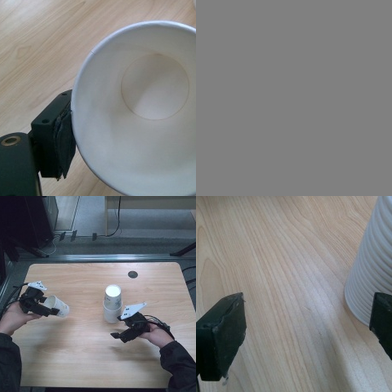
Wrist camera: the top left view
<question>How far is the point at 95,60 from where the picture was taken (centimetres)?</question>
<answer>~8.2cm.</answer>
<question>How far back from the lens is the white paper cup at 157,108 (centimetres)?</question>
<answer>~12.8cm.</answer>
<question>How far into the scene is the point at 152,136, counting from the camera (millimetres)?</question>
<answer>~106mm.</answer>
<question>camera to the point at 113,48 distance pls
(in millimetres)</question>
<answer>~83mm.</answer>
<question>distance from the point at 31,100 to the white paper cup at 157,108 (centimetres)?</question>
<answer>~14.2cm.</answer>
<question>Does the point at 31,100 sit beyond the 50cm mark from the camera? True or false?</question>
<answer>False.</answer>
